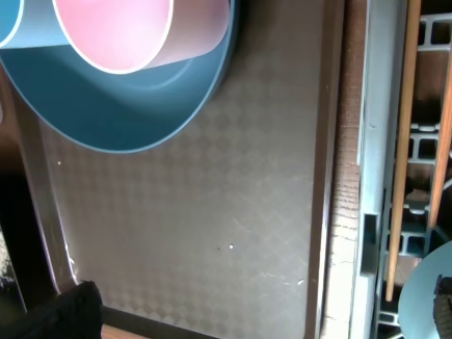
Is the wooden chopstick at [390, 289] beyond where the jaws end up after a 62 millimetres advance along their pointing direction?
Yes.

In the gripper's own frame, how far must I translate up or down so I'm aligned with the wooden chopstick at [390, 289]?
It's 0.103 metres down in the gripper's frame.

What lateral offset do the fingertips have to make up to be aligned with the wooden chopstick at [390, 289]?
Should be 0.095 metres to the right.

